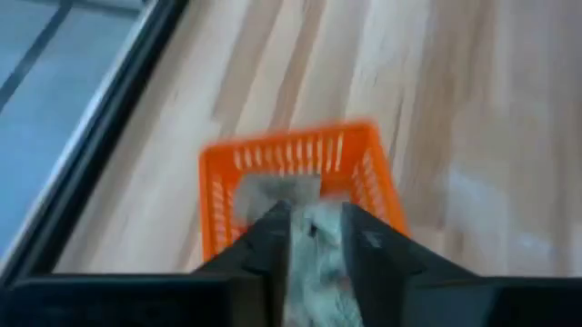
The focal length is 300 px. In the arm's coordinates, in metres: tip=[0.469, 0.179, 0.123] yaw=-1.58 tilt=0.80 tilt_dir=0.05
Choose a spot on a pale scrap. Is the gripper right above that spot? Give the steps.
Pale scrap: pixel (316, 269)
Where the gripper would land: (318, 253)
Gap right in the image ≈ -0.001 m
Gap up in the image ≈ -0.009 m
Image right, in the arm's axes = (cos(yaw), sin(yaw)) = (cos(-1.58), sin(-1.58)) = (-0.009, -1.000)
Image up, in the arm's axes = (-sin(yaw), cos(yaw)) = (1.000, -0.009)
Move = gap right · image right + gap up · image up = -0.001 · (-0.009, -1.000) + (-0.009) · (1.000, -0.009) = (-0.009, 0.001) m
New position = tip + move = (0.469, 0.179) + (-0.009, 0.001) = (0.460, 0.180) m
Distance to move = √((-0.009)² + 0.001²) = 0.009 m
Lined up (within 0.02 m)? 0.009 < 0.02, so yes
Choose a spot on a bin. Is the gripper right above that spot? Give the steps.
Bin: pixel (288, 153)
Where the gripper would land: (318, 253)
Gap right in the image ≈ -0.018 m
Gap up in the image ≈ 0.063 m
Image right, in the arm's axes = (cos(yaw), sin(yaw)) = (cos(-1.58), sin(-1.58)) = (-0.009, -1.000)
Image up, in the arm's axes = (-sin(yaw), cos(yaw)) = (1.000, -0.009)
Move = gap right · image right + gap up · image up = -0.018 · (-0.009, -1.000) + 0.063 · (1.000, -0.009) = (0.063, 0.017) m
New position = tip + move = (0.469, 0.179) + (0.063, 0.017) = (0.532, 0.196) m
Distance to move = √(0.063² + 0.017²) = 0.065 m
Lined up (within 0.02 m)? 0.065 ≥ 0.02, so no
